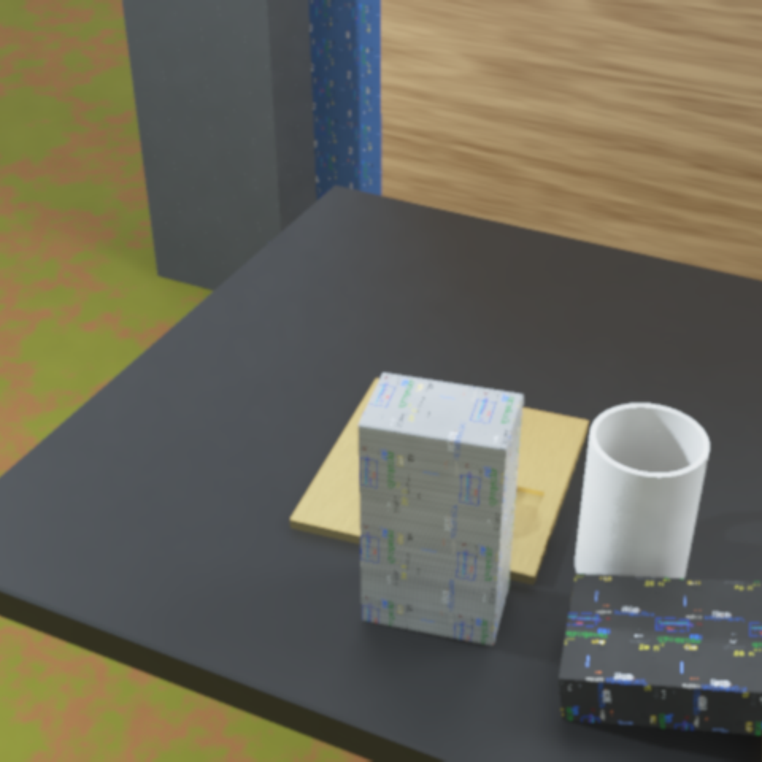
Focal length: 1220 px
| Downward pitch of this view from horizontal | 36° |
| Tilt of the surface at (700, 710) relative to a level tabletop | 90° |
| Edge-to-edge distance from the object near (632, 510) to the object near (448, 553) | 0.048 m |
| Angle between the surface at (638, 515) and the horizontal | 90° |
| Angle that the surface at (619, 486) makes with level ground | 90° |
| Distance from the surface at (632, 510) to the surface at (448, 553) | 0.115 m |
